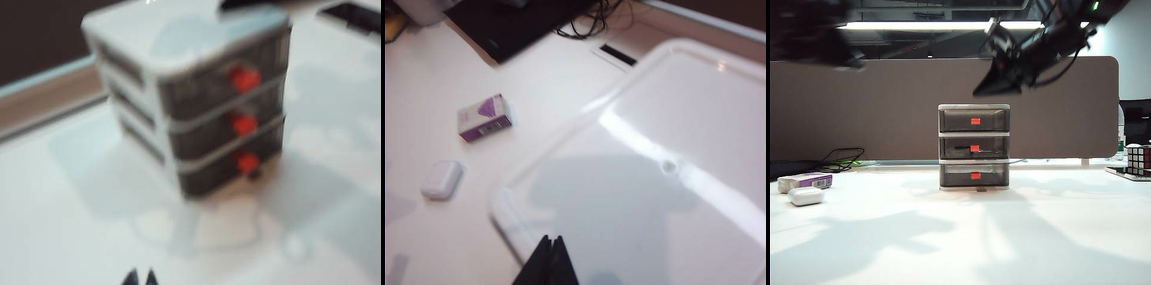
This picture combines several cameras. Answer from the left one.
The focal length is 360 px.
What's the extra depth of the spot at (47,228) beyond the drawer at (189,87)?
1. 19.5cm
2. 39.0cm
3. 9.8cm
3. 9.8cm
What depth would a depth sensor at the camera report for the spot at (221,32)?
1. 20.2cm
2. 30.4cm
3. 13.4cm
2. 30.4cm
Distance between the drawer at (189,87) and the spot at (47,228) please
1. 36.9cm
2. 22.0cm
2. 22.0cm
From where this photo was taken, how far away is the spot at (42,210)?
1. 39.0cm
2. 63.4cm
1. 39.0cm
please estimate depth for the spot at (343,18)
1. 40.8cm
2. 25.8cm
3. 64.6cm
3. 64.6cm
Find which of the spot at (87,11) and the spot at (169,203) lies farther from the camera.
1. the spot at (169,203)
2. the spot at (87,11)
2. the spot at (87,11)
